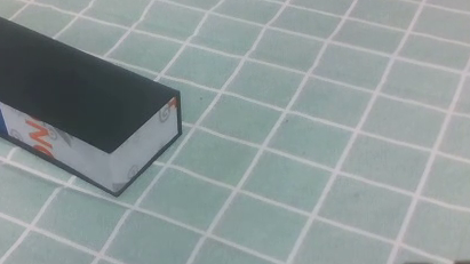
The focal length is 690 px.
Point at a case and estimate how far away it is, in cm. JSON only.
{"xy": [49, 103], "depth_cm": 42.0}
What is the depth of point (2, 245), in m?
0.389
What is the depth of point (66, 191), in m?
0.416
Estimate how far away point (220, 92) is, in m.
0.473
